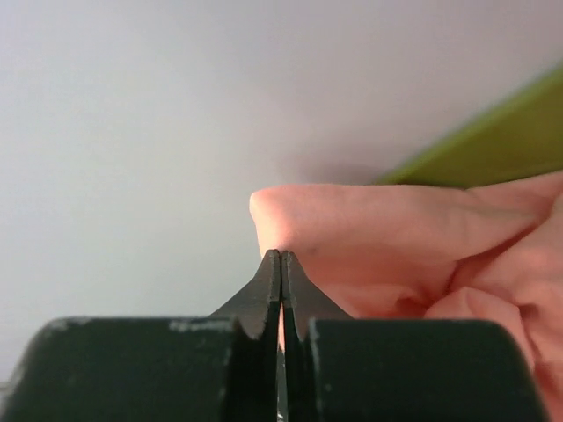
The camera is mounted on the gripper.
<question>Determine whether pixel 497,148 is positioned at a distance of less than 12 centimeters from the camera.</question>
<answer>Nope.</answer>
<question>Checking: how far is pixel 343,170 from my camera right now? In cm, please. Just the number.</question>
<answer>21.4</answer>
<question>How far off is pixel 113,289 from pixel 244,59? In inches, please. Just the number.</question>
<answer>11.1</answer>
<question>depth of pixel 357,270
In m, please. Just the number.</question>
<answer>0.195</answer>
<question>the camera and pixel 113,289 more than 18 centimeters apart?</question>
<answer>Yep.</answer>
